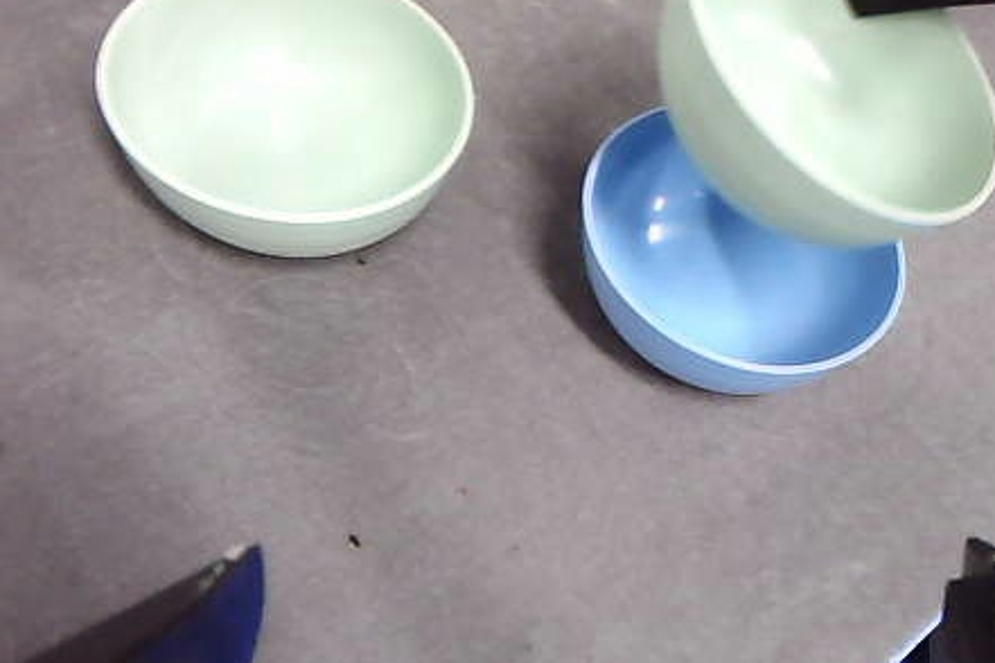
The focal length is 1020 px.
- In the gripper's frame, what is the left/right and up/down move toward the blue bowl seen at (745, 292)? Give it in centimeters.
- You'd move 5.9 centimeters to the right and 5.4 centimeters down.
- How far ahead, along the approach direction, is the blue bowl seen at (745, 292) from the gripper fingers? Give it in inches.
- Approximately 12.7 inches.
